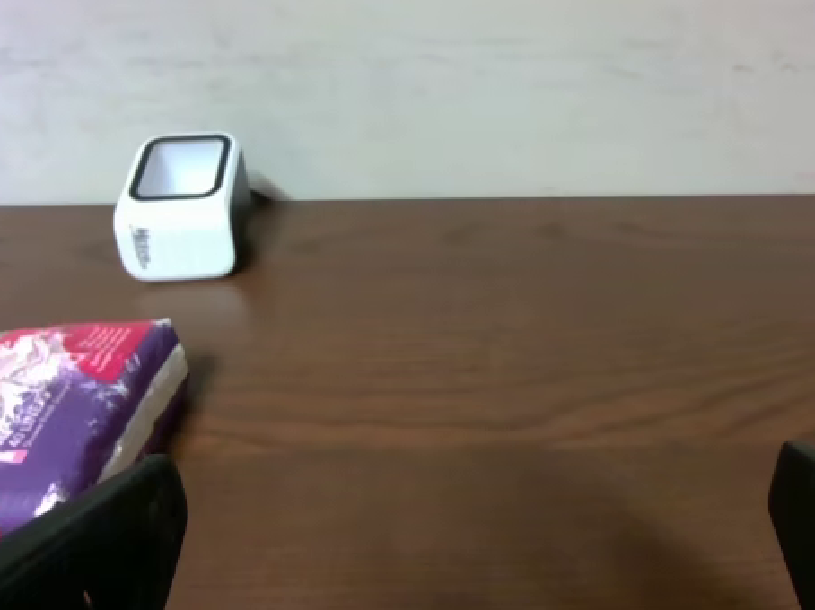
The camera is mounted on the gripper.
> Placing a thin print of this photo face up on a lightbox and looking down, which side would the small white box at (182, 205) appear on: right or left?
Left.
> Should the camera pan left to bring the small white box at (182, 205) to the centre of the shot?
Yes.
